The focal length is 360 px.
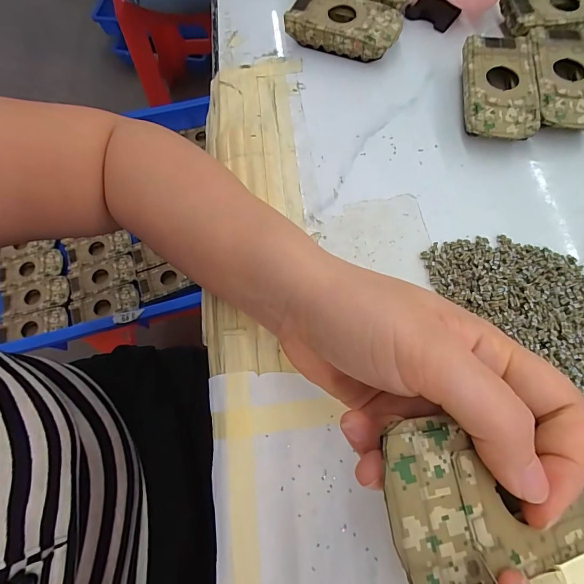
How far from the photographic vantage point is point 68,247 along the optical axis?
1.901 ft

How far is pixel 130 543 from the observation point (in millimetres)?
278

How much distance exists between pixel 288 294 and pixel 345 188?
0.145 metres

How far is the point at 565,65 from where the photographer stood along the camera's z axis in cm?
26.0

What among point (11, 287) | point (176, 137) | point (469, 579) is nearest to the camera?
point (469, 579)

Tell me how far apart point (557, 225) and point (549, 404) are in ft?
0.571

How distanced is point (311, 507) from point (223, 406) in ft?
0.243

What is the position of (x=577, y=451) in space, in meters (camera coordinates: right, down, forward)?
(0.096, 0.053, 0.118)

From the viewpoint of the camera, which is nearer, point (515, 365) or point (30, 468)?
point (515, 365)

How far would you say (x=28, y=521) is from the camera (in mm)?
189

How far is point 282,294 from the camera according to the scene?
15.6cm

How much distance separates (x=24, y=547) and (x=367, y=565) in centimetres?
17.1

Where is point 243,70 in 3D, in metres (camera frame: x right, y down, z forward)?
(-0.043, -0.200, 0.311)

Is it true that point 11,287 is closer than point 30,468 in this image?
No

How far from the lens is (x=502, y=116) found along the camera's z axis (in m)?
0.251

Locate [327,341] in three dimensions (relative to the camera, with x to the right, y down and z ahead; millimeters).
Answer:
(14, 19, 137)

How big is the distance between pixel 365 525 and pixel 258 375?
0.099 metres

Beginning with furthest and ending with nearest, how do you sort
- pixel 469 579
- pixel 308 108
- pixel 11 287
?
pixel 11 287 → pixel 308 108 → pixel 469 579

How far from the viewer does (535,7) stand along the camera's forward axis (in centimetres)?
27.9

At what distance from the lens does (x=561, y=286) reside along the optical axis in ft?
0.734

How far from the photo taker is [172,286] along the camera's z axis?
1.792ft

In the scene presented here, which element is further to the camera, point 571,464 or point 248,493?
point 248,493

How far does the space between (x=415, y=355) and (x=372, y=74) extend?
0.284 metres
